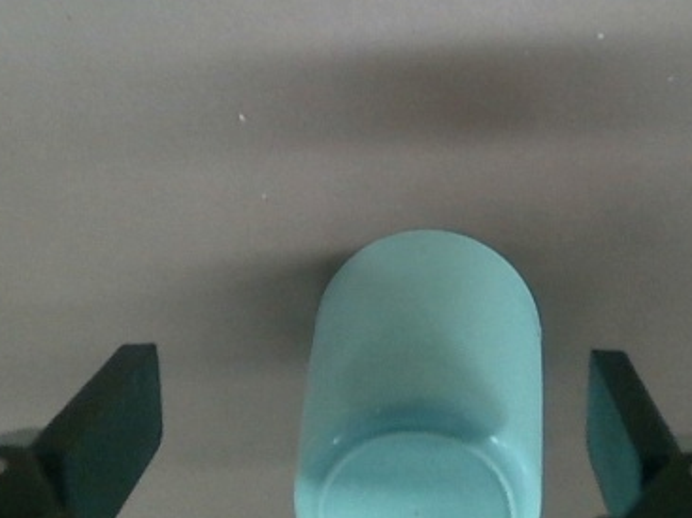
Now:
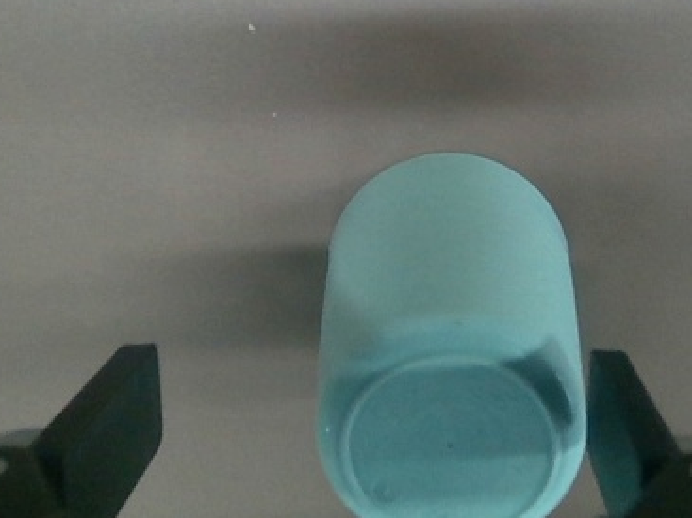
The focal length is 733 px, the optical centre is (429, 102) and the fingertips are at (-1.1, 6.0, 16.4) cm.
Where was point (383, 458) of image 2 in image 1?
out of view
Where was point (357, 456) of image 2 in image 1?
out of view
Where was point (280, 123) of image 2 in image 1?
[276, 168]
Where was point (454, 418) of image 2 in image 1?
[421, 489]
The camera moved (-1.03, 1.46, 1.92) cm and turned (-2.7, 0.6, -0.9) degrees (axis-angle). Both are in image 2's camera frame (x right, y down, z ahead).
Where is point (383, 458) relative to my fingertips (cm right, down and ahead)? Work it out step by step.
Match in image 1: out of view, so can't triangulate
Estimated depth: about 14.5 cm
Right of the camera = (x - centre x) * depth / focal length = (383 - 429) * 14.5 / 733 = -0.9 cm
Down from the camera = (y - centre y) * depth / focal length = (458 - 102) * 14.5 / 733 = 7.0 cm
Offset = (right, down, depth) - fingertips = (-0.9, 7.0, 14.5) - (-1.1, 6.0, 16.4) = (0.2, 1.0, -1.9) cm
Between the fingers? yes
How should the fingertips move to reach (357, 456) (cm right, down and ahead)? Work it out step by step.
Match in image 1: out of view, so can't triangulate
Estimated depth: about 14.5 cm
Right of the camera = (x - centre x) * depth / focal length = (357 - 429) * 14.5 / 733 = -1.4 cm
Down from the camera = (y - centre y) * depth / focal length = (456 - 102) * 14.5 / 733 = 7.0 cm
Offset = (right, down, depth) - fingertips = (-1.4, 7.0, 14.5) - (-1.1, 6.0, 16.4) = (-0.3, 1.0, -1.9) cm
Between the fingers? yes
